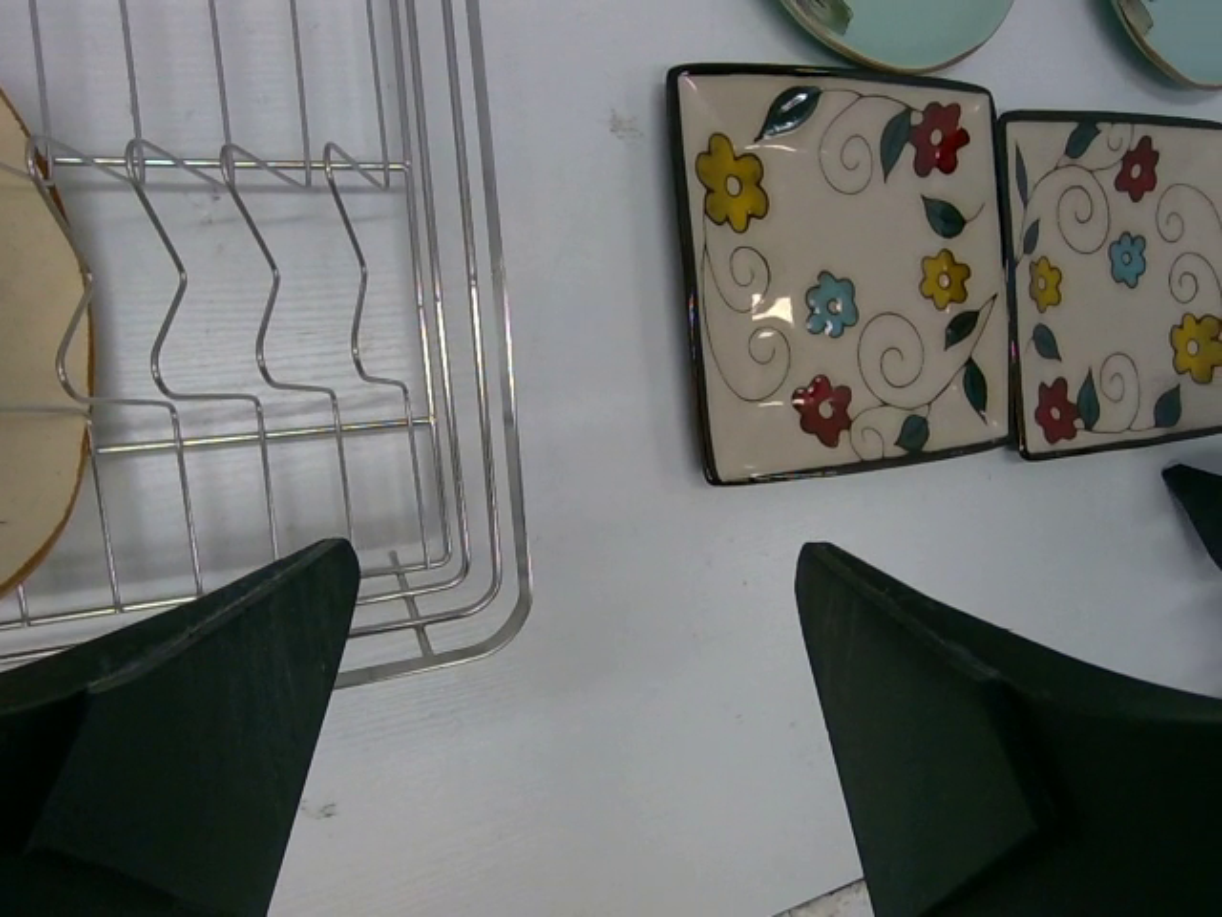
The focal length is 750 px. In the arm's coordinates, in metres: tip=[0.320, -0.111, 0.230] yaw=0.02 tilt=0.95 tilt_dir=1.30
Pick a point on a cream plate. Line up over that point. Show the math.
Cream plate: at (29, 440)
Spot straight below the gripper: (425, 511)
Error right in the image ≈ -0.148 m
Error up in the image ≈ 0.029 m
Image right, in the arm's axes = (cos(yaw), sin(yaw)) = (cos(0.02), sin(0.02)) = (1.000, 0.020)
Image up, in the arm's axes = (-sin(yaw), cos(yaw)) = (-0.020, 1.000)
Move = error right × image right + error up × image up = -0.148 × (1.000, 0.020) + 0.029 × (-0.020, 1.000) = (-0.149, 0.026) m
New position = tip + move = (0.320, -0.111) + (-0.149, 0.026) = (0.171, -0.085) m
Distance to move = √((-0.149)² + 0.026²) = 0.151 m
Lined up before moving (within 0.02 m)? 0.151 ≥ 0.02, so no
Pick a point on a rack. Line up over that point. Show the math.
Rack: at (287, 287)
Spot straight below the gripper: (425, 511)
Error right in the image ≈ -0.060 m
Error up in the image ≈ 0.097 m
Image right, in the arm's axes = (cos(yaw), sin(yaw)) = (cos(0.02), sin(0.02)) = (1.000, 0.020)
Image up, in the arm's axes = (-sin(yaw), cos(yaw)) = (-0.020, 1.000)
Move = error right × image right + error up × image up = -0.060 × (1.000, 0.020) + 0.097 × (-0.020, 1.000) = (-0.062, 0.096) m
New position = tip + move = (0.320, -0.111) + (-0.062, 0.096) = (0.258, -0.015) m
Distance to move = √((-0.062)² + 0.096²) = 0.114 m
Lined up before moving (within 0.02 m)? 0.114 ≥ 0.02, so no
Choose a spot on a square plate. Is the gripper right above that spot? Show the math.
Square plate: at (841, 268)
Spot straight below the gripper: (425, 511)
Error right in the image ≈ 0.214 m
Error up in the image ≈ 0.128 m
Image right, in the arm's axes = (cos(yaw), sin(yaw)) = (cos(0.02), sin(0.02)) = (1.000, 0.020)
Image up, in the arm's axes = (-sin(yaw), cos(yaw)) = (-0.020, 1.000)
Move = error right × image right + error up × image up = 0.214 × (1.000, 0.020) + 0.128 × (-0.020, 1.000) = (0.211, 0.132) m
New position = tip + move = (0.320, -0.111) + (0.211, 0.132) = (0.531, 0.021) m
Distance to move = √(0.211² + 0.132²) = 0.249 m
Lined up (within 0.02 m)? 0.249 ≥ 0.02, so no
